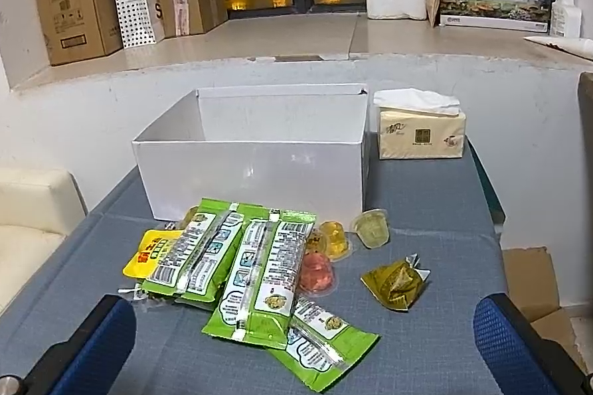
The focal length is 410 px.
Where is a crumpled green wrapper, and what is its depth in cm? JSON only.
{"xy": [394, 284], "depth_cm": 36.9}
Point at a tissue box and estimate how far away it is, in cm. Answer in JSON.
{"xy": [419, 131], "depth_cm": 60.1}
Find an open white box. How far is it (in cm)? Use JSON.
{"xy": [255, 160], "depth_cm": 46.0}
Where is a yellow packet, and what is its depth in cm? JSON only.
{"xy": [146, 249], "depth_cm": 44.1}
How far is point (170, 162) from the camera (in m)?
0.487
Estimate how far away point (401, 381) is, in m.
0.313
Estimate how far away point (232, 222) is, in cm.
44.5
